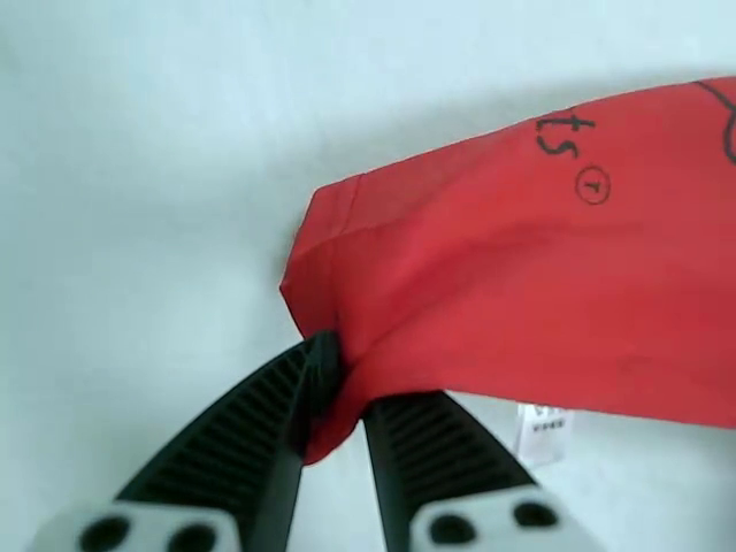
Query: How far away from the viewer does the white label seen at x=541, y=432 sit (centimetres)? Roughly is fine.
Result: 22cm.
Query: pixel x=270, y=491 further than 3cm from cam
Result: Yes.
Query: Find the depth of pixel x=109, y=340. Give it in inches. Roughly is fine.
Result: 9in.
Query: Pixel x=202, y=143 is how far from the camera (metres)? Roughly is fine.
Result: 0.20m.
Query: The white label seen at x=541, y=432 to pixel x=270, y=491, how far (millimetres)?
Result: 163mm.
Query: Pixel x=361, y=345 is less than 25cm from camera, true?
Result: Yes.
